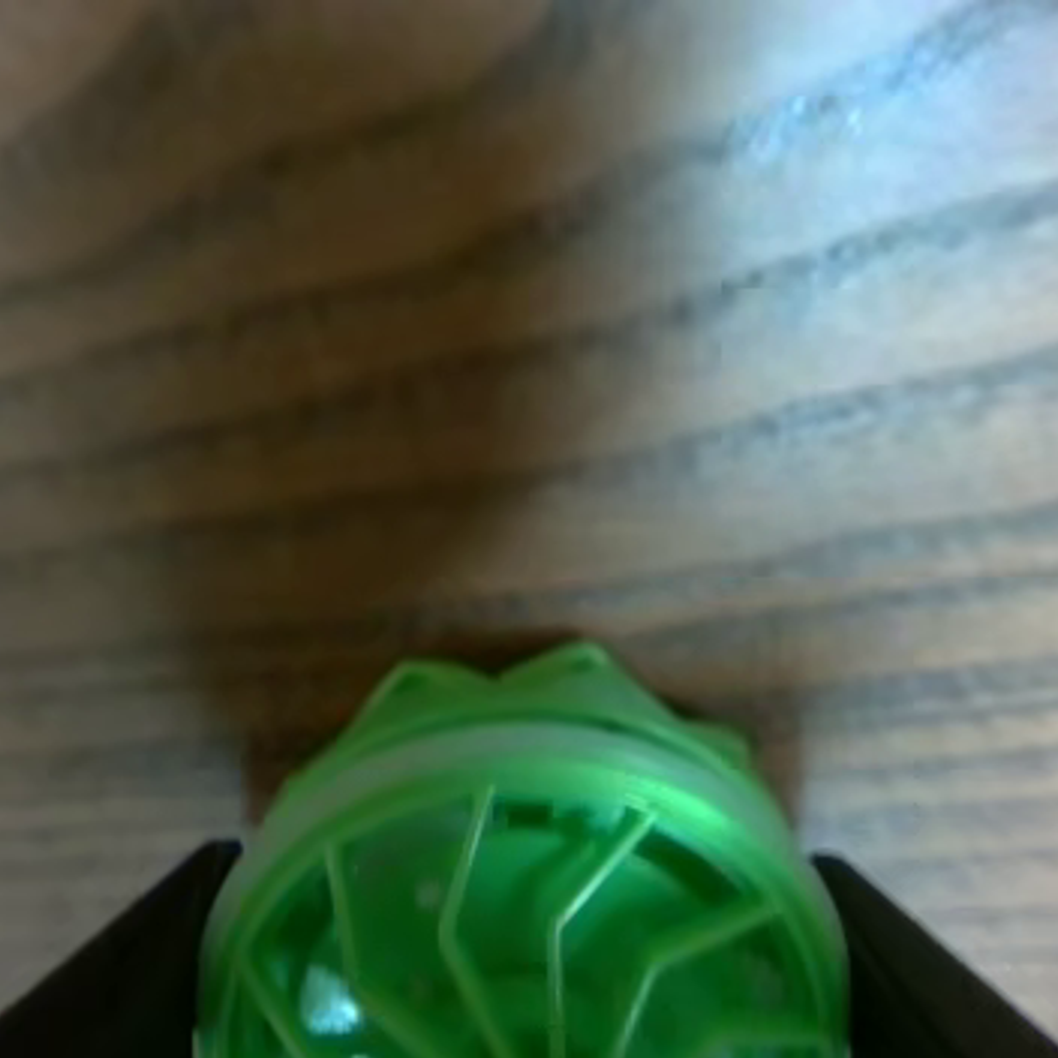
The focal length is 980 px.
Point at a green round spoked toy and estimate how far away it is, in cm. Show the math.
Pixel: (524, 903)
Endpoints: (241, 862), (807, 862)
Size in the image = 807 - 241 = 566 px
Physical size ≈ 4.2 cm
Distance = focal length · physical size / size in the image = 980 · 4.2 / 566 = 7.3 cm
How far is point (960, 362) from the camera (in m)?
0.086
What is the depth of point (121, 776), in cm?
10.2
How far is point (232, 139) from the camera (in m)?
0.081
